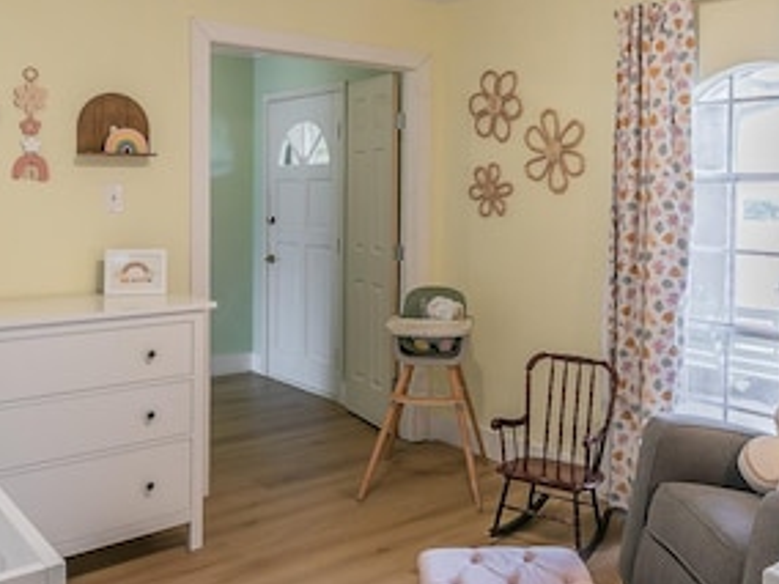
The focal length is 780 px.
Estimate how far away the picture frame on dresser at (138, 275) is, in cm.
301.9
